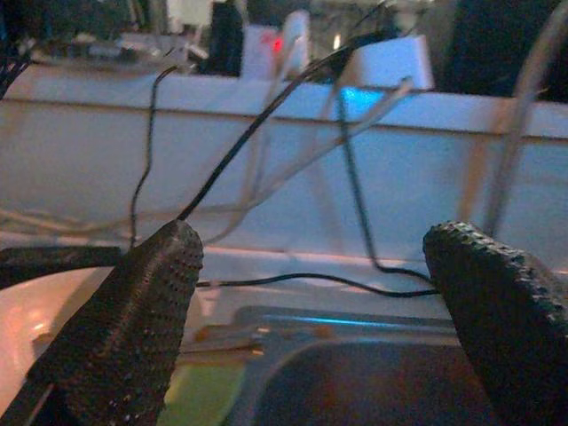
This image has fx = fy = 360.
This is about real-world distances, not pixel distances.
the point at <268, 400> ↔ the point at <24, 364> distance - 17.8 cm
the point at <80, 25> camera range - 44.5 cm
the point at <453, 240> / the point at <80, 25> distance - 52.5 cm
